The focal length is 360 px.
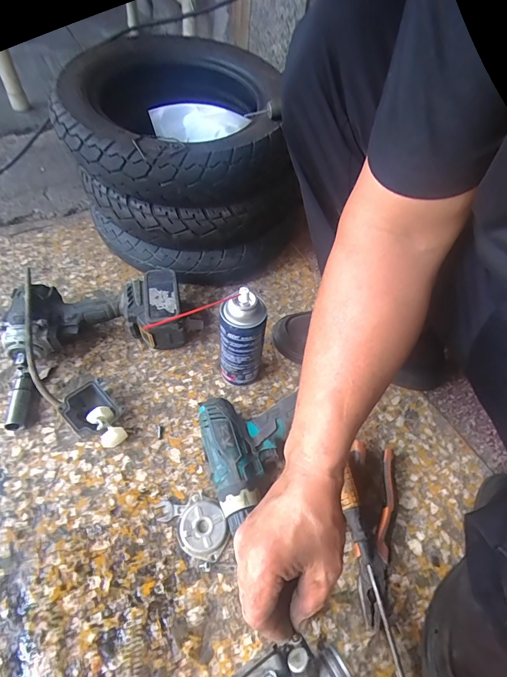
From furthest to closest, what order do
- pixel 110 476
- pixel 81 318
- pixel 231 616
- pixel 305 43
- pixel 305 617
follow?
pixel 81 318 → pixel 110 476 → pixel 231 616 → pixel 305 43 → pixel 305 617

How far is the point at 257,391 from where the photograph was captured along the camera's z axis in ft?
1.750

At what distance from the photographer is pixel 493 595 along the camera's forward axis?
28.0cm

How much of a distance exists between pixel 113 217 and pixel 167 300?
0.158 m

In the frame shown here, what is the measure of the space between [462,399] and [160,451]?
44.9 centimetres

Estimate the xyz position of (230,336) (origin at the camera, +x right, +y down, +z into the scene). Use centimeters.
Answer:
(-2.8, -0.2, 44.2)

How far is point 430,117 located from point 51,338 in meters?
0.498

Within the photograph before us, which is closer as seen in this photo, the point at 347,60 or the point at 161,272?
the point at 347,60

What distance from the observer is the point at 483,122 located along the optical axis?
0.209 m

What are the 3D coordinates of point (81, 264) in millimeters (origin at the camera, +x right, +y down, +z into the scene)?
(-310, -133, 649)

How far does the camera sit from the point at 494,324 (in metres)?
0.321

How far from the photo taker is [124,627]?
366 millimetres

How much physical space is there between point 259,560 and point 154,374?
0.338 metres

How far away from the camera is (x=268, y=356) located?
1.863 ft

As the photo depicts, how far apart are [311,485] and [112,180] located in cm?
45.5

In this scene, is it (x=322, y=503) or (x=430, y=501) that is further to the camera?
(x=430, y=501)

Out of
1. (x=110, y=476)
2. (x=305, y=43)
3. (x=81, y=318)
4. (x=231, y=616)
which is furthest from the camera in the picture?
(x=81, y=318)

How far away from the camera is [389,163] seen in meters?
0.249

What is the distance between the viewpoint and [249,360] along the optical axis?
48.3cm

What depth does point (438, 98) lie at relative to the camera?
20.9 centimetres

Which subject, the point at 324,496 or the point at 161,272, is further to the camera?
the point at 161,272

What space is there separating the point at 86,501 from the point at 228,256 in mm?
402

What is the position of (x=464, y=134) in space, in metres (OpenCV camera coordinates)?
(0.125, -0.121, 0.214)
